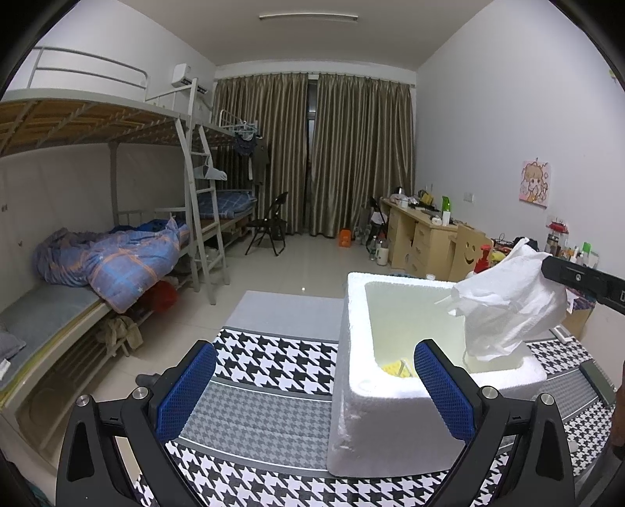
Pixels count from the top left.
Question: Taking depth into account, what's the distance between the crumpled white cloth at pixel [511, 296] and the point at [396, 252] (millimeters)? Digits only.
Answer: 2665

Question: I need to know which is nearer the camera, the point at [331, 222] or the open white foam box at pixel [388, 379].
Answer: open white foam box at pixel [388, 379]

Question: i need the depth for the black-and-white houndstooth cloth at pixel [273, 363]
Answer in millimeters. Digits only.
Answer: 352

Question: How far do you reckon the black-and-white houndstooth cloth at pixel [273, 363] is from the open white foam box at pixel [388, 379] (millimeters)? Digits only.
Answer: 256

